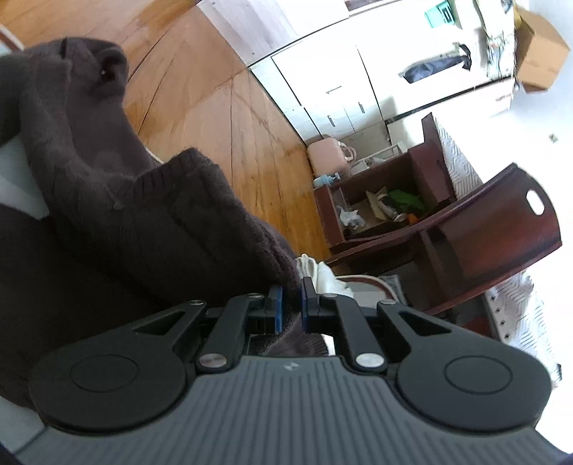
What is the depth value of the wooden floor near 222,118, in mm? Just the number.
675

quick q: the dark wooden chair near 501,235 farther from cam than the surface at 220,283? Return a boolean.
True

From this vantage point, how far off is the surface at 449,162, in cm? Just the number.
115

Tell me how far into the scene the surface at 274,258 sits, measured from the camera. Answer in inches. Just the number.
5

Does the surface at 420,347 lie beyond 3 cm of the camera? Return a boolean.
True

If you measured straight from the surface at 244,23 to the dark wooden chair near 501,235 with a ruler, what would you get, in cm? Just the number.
151

